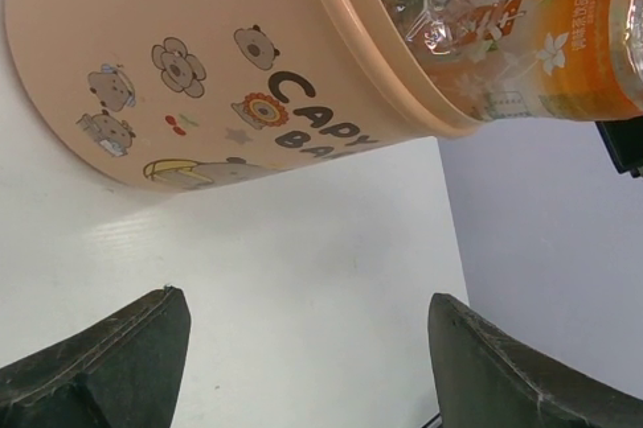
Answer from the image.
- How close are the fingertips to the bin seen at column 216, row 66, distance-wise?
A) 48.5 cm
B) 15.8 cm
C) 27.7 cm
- B
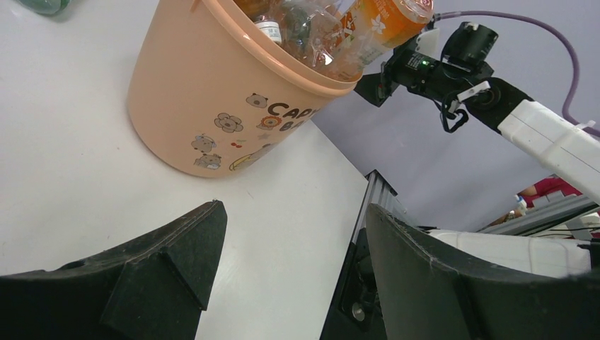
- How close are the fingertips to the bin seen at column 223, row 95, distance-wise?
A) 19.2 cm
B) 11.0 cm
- A
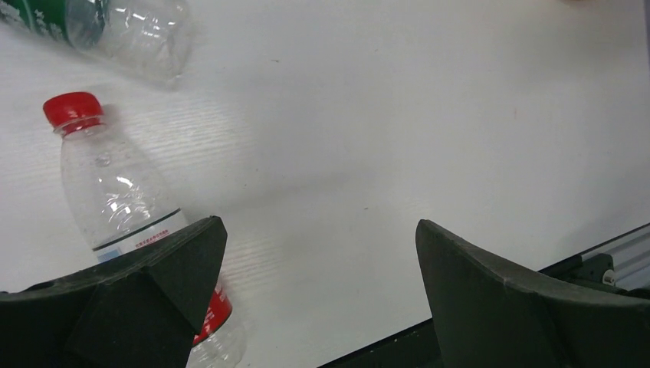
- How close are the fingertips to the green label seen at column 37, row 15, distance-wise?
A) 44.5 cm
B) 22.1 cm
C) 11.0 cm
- B
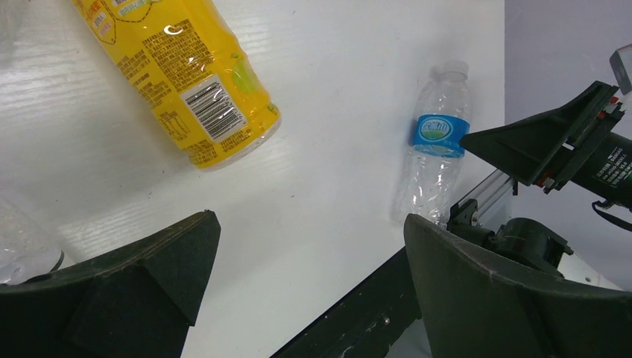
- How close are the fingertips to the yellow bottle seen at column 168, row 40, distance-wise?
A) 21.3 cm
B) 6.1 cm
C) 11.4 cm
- C
